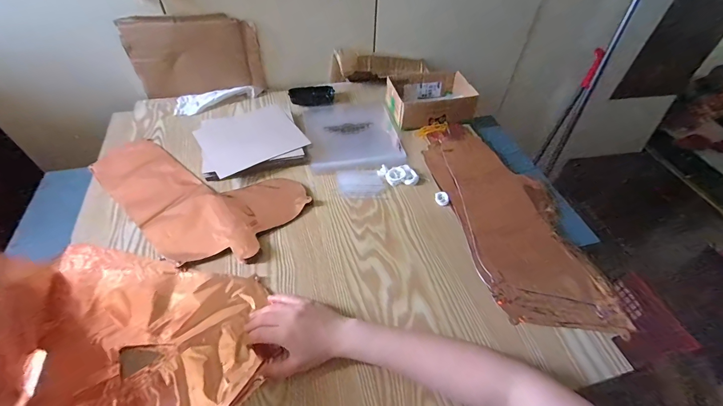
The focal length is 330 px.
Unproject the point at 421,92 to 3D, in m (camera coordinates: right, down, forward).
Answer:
(0.150, -0.275, 0.822)

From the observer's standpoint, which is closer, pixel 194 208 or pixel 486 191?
pixel 194 208

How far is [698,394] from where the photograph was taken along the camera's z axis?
0.628 metres

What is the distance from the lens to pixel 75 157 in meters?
0.950

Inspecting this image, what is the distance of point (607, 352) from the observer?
459 millimetres

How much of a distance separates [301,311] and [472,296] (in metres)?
0.259

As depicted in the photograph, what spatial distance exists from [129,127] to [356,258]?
2.001ft

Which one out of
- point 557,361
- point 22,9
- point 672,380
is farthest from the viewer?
point 22,9

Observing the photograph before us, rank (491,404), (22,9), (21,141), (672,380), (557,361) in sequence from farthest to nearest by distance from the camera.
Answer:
(21,141), (22,9), (672,380), (557,361), (491,404)

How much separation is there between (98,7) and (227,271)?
0.846 m

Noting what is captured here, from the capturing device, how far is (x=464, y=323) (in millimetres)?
476

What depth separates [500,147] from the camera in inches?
33.03

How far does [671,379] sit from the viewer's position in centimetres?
65.3

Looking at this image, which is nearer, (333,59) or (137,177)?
(137,177)

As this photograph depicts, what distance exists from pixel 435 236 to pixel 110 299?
1.670 feet

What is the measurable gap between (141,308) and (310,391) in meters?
0.271

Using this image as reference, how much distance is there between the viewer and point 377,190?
635 mm

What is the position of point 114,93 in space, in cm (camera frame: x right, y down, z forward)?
(-72.3, -32.0, 96.6)

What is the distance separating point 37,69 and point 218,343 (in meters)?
0.907

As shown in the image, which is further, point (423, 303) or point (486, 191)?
point (486, 191)

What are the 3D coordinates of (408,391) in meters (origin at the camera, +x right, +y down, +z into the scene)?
(0.059, 0.236, 0.414)

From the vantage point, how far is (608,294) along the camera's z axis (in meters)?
0.531

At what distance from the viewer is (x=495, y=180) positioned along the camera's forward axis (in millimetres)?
674
